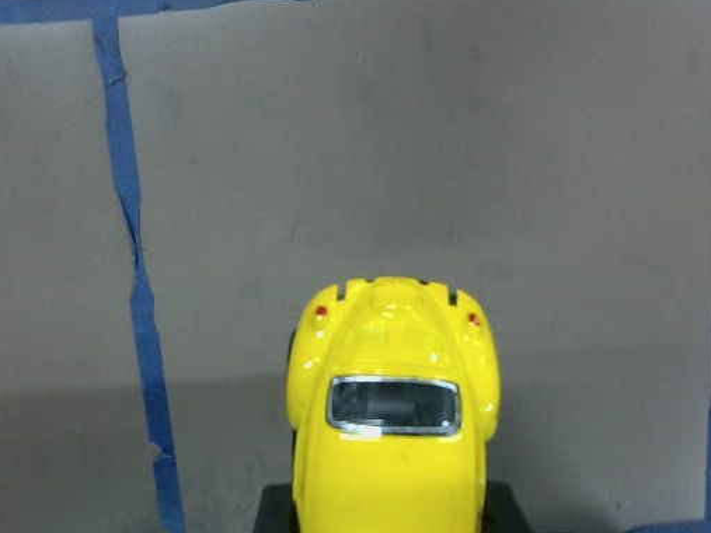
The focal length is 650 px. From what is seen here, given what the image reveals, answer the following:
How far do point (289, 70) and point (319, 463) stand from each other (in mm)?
168

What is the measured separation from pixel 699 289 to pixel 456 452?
19.0 centimetres

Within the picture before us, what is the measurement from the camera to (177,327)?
26.4cm

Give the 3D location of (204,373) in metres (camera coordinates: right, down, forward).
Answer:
(-0.063, 0.045, 0.267)

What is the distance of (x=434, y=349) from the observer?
13.6 cm

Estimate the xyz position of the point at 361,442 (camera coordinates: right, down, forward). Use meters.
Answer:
(0.001, 0.035, 0.127)

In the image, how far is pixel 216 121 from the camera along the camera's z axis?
0.252m

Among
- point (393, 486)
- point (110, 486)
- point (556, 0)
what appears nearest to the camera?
point (393, 486)

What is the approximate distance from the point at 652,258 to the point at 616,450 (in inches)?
3.32

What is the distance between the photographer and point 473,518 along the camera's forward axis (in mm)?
130

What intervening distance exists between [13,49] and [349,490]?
0.215 metres

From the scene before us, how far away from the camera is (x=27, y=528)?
0.274 meters

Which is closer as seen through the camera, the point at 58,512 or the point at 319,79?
the point at 319,79

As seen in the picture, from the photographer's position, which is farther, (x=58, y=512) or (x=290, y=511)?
(x=58, y=512)

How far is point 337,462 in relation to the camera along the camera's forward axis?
0.127 metres

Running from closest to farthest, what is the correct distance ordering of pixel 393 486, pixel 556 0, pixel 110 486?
pixel 393 486 < pixel 556 0 < pixel 110 486

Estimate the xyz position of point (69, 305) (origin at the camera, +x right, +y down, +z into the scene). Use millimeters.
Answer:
(-116, 16, 260)

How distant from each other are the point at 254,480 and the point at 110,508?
6.4cm

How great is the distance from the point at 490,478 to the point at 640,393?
0.073 m

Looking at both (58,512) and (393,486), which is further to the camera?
(58,512)

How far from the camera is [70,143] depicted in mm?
250

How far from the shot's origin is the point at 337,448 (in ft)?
0.417

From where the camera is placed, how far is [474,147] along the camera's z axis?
0.846 feet
